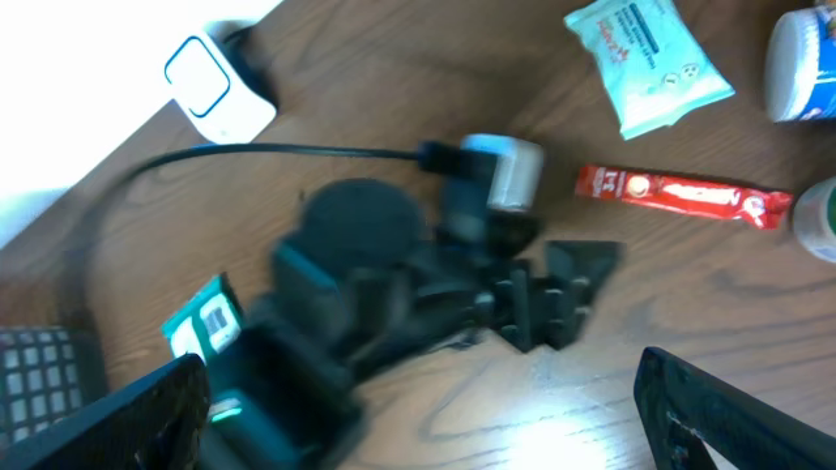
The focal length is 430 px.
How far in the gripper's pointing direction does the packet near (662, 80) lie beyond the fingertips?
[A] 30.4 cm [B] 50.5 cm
[A] 30.4 cm
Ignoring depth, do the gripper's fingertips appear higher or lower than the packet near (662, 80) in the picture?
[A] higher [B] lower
[B] lower
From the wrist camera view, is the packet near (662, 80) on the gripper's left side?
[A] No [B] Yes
[A] No
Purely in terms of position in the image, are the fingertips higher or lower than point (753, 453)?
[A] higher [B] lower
[A] higher
